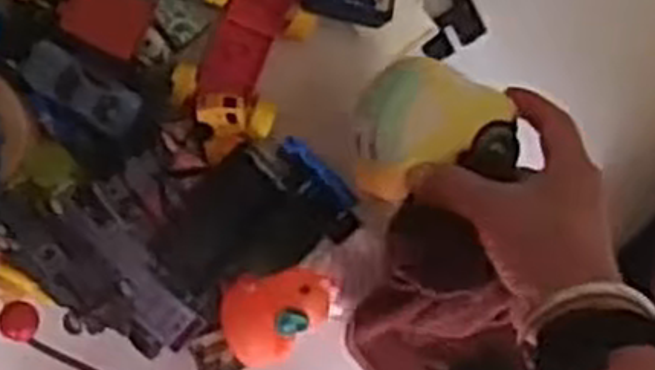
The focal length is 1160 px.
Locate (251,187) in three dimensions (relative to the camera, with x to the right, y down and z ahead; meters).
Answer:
(-0.043, 0.001, 0.656)

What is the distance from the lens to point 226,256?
0.66 metres

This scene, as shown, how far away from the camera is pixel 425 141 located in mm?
587

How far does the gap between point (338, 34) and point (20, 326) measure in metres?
0.25

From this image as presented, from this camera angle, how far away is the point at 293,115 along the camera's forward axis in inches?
27.57

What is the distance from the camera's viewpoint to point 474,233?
1.830 ft

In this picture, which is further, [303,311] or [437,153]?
[303,311]

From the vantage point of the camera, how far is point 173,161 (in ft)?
2.09

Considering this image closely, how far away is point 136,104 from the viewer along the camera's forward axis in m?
0.61

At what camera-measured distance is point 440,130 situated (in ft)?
1.93

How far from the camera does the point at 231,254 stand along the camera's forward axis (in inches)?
25.95

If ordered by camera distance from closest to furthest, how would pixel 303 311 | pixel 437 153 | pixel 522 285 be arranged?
pixel 522 285 < pixel 437 153 < pixel 303 311

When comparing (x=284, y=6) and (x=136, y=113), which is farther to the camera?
(x=284, y=6)

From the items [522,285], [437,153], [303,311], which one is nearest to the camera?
[522,285]

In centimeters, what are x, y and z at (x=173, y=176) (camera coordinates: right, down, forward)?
(-8.5, -0.5, 63.5)

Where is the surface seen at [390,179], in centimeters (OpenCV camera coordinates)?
(3.1, -0.3, 59.0)

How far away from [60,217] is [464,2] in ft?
0.92

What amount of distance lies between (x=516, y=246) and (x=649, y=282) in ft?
0.62

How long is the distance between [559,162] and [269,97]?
0.654 feet

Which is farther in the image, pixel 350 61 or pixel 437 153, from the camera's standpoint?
pixel 350 61

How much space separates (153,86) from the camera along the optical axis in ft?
2.04

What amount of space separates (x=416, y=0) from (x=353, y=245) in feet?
0.49

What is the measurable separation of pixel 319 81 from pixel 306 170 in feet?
0.20
